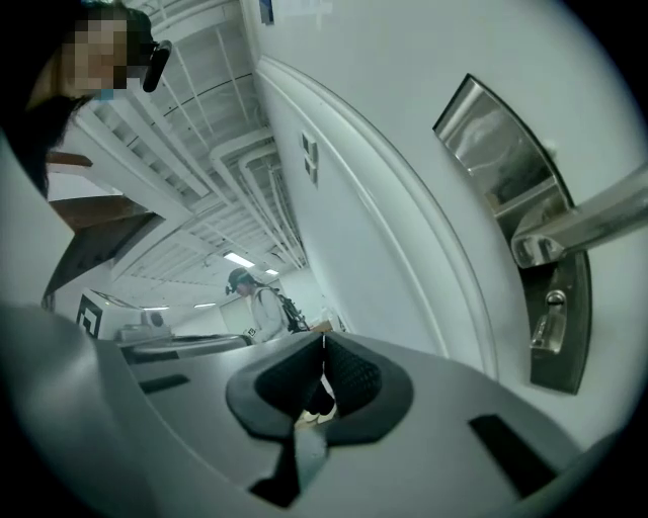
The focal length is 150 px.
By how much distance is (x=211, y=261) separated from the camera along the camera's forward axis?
2390 mm

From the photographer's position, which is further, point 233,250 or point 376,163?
point 233,250

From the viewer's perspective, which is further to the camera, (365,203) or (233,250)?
(233,250)

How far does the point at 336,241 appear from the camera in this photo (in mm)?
699

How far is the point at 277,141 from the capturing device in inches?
36.07

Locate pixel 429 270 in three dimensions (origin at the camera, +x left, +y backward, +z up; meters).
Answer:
(-0.158, -0.202, -0.018)

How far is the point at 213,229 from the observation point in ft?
6.07

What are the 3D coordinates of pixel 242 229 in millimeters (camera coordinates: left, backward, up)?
(1303, -2246, 468)

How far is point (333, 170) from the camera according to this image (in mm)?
383

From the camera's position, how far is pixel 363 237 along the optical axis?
0.41 m

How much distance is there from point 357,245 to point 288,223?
2043 millimetres

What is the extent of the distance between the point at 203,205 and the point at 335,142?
1856 mm

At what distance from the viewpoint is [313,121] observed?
11.39 inches

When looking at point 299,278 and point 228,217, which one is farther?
point 299,278

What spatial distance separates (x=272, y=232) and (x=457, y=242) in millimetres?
2533

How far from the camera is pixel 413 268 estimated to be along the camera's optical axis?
22.8 cm

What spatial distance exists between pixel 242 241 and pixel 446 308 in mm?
2846

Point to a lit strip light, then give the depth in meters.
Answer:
(240,261), 2.860 meters
